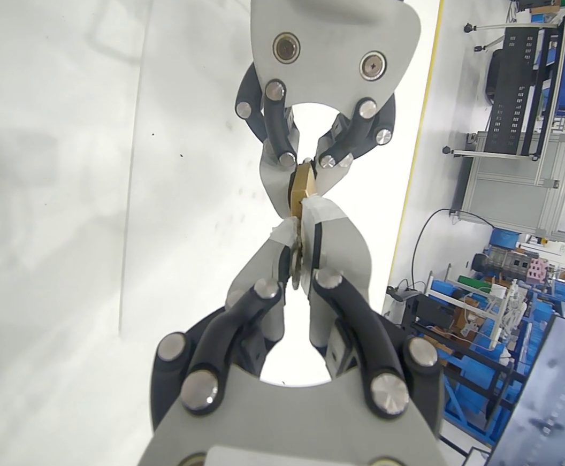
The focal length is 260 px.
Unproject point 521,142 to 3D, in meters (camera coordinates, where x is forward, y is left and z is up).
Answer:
(2.043, -2.085, 0.779)

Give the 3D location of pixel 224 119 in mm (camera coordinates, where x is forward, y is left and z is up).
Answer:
(231, 52, 106)

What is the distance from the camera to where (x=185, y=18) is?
18.9cm

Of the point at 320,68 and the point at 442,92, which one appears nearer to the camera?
the point at 320,68

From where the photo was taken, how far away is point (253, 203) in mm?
272

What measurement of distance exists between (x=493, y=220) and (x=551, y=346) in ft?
4.888

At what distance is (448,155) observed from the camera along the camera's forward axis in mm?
2464

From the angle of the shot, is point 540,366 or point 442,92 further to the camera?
point 442,92

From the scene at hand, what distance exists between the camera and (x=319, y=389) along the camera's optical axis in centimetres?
6.4

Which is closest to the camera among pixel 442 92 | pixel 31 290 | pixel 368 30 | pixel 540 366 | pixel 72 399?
pixel 368 30

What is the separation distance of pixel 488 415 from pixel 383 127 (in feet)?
8.878

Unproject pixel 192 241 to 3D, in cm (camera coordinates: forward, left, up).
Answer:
(24.1, 8.3, -0.8)

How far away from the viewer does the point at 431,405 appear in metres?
0.063

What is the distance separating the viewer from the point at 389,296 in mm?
2281

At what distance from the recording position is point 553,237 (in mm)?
2309

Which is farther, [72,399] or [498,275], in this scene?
[498,275]

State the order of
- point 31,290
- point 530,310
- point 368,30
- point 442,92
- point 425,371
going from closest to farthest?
point 425,371
point 368,30
point 31,290
point 442,92
point 530,310

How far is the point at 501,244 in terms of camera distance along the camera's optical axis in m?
4.729

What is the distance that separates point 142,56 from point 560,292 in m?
6.402

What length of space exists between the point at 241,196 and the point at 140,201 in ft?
0.308

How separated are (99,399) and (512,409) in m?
2.474

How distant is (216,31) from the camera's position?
0.675 feet

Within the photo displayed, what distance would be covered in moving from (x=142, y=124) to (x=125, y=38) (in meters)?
0.062
